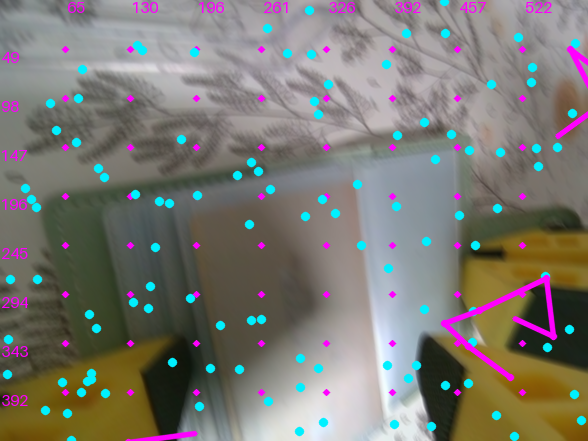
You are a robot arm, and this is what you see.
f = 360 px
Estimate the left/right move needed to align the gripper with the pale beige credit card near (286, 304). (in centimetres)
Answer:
0.5 centimeters left
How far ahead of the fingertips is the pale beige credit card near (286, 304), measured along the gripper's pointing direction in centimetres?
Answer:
1.5 centimeters
